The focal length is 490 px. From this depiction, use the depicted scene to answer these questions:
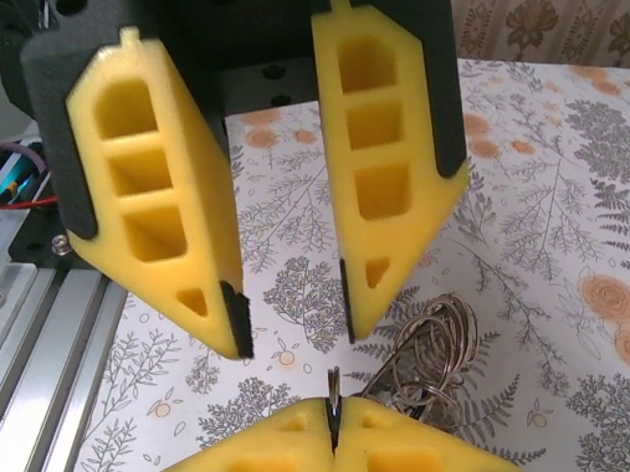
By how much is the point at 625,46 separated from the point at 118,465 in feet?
2.49

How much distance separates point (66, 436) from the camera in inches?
9.66

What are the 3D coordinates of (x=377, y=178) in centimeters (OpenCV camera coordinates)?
(1.2, -1.1, 9.4)

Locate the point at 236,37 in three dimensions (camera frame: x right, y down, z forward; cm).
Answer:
(-2.0, -5.0, 12.2)

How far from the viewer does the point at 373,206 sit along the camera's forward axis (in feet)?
0.33

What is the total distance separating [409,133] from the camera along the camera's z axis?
3.57 inches

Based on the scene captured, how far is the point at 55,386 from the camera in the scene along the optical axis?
26.4 centimetres

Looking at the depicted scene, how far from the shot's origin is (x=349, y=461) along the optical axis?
68mm

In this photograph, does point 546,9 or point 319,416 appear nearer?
point 319,416

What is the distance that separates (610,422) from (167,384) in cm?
24.6

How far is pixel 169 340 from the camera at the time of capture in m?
0.28

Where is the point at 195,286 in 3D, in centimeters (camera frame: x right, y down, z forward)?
(-2.3, 1.0, 9.3)

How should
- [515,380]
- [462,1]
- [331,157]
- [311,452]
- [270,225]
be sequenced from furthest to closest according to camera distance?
1. [462,1]
2. [270,225]
3. [515,380]
4. [331,157]
5. [311,452]

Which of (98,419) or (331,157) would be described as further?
(98,419)

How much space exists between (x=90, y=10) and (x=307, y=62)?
5.8 cm

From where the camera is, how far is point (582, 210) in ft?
1.27

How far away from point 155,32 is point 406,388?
0.748 feet

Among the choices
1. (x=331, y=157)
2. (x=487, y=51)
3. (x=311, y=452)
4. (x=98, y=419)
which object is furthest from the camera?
(x=487, y=51)

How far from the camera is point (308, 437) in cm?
7.5

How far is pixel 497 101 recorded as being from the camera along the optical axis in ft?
1.66

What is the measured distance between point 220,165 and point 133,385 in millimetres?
187

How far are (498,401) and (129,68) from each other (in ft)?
0.84

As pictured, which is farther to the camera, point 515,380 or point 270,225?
point 270,225
